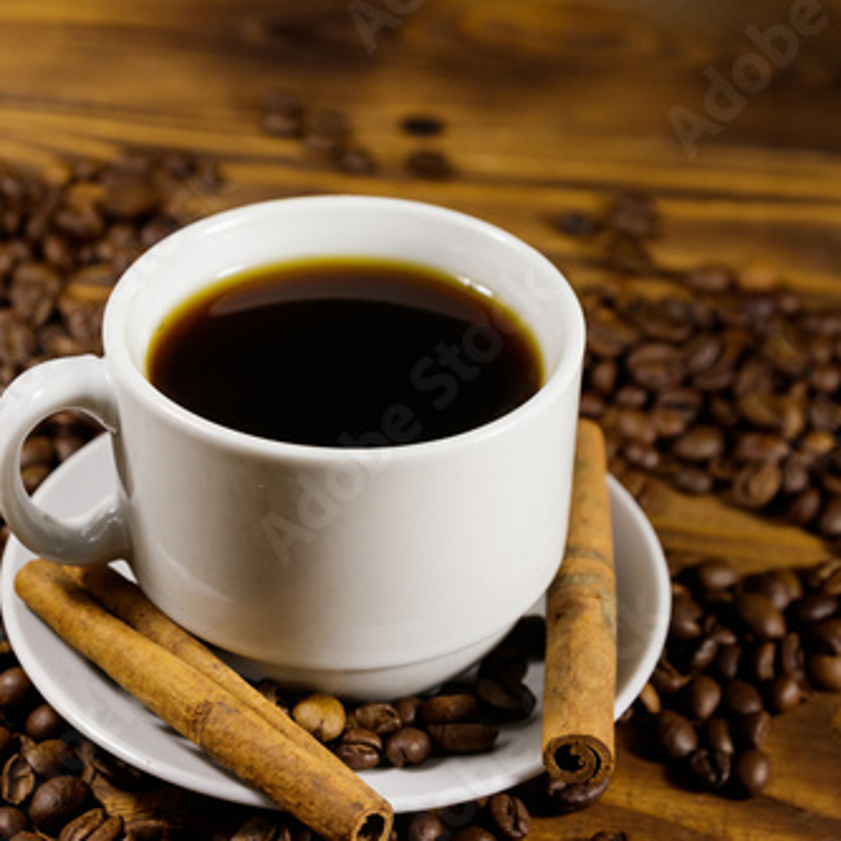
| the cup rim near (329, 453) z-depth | 14.5in |
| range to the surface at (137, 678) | 15.8in |
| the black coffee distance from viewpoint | 16.5in |
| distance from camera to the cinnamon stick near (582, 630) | 16.1in |
